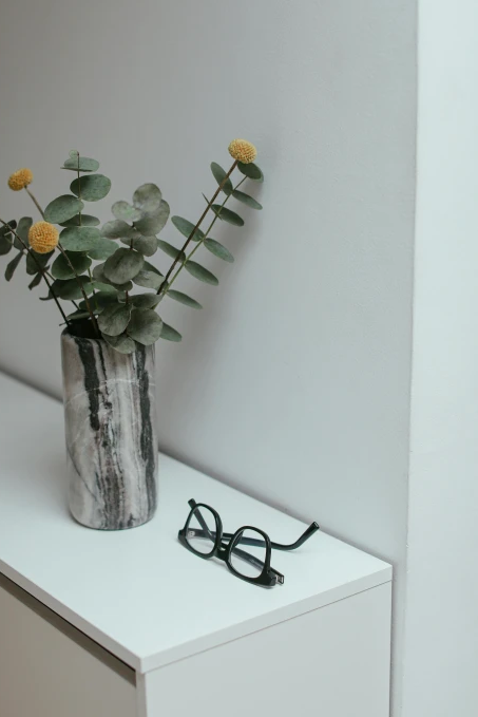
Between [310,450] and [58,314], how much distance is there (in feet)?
2.08

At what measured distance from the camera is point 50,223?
0.99m

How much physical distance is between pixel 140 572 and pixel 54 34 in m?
0.89

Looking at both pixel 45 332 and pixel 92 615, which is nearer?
pixel 92 615

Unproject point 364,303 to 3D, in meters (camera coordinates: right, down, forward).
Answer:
(0.13, -0.06, 1.03)

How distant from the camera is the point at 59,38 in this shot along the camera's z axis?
1.50 metres

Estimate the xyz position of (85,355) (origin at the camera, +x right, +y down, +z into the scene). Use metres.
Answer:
(-0.17, 0.00, 1.08)

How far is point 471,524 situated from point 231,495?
31 centimetres

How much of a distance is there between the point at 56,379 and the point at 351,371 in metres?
0.74

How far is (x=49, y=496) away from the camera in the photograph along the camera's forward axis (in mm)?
1263

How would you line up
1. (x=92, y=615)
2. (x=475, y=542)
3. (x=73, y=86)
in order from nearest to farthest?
(x=92, y=615), (x=475, y=542), (x=73, y=86)

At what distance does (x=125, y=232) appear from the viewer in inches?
40.1

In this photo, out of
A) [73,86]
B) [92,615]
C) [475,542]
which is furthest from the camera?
[73,86]

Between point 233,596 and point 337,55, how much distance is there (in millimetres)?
572

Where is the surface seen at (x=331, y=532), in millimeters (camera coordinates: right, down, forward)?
(111, 207, 1145)

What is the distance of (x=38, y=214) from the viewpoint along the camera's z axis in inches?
65.1

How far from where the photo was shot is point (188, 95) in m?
1.23

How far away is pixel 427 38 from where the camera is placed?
3.02ft

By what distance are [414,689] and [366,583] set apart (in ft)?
0.54

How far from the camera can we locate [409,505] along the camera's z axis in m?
1.03

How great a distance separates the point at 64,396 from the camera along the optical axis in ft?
3.68

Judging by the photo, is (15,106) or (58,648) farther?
(15,106)

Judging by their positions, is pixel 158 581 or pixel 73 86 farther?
pixel 73 86
